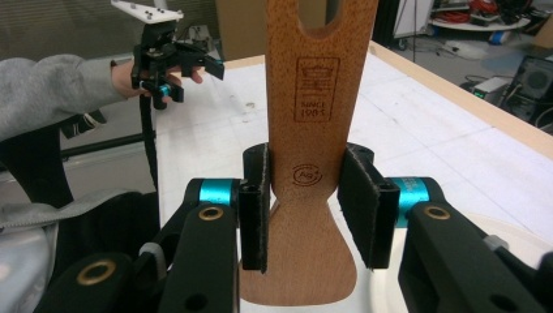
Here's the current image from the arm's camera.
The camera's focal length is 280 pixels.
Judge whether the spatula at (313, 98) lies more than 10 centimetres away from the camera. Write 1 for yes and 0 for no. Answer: 0
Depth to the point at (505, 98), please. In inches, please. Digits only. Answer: 58.4
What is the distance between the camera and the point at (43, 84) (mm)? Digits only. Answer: 418
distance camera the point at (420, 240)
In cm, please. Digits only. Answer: 6.1
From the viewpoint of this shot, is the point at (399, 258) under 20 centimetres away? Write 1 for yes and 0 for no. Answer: 0
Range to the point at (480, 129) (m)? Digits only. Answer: 0.434
